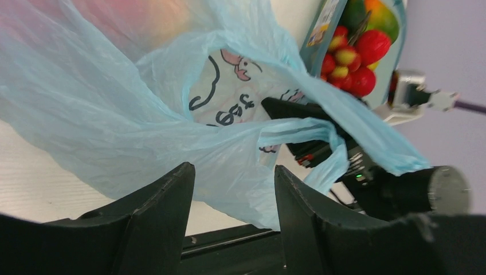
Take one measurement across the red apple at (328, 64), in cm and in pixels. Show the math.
Physical span ≈ 3.5 cm
Edge pixels: (326, 74), (331, 55)
Span in pixels = √((331 - 326)² + (74 - 55)²) = 20 px
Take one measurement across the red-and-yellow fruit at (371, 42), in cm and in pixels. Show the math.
Physical span ≈ 6.2 cm
Edge pixels: (367, 31), (379, 59)
Span in pixels = √((379 - 367)² + (59 - 31)²) = 30 px
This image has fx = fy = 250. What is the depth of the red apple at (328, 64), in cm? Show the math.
Depth = focal length · physical span / span in pixels = 250 · 3.5 / 20 = 43.8 cm
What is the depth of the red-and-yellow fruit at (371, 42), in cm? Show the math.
Depth = focal length · physical span / span in pixels = 250 · 6.2 / 30 = 51.7 cm
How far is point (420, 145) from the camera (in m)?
0.745
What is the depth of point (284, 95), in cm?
32.2
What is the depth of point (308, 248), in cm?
7.3
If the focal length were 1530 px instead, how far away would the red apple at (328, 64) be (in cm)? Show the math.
Depth = focal length · physical span / span in pixels = 1530 · 3.5 / 20 = 267.8 cm
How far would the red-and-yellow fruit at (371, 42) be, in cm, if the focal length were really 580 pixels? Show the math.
Depth = focal length · physical span / span in pixels = 580 · 6.2 / 30 = 119.9 cm
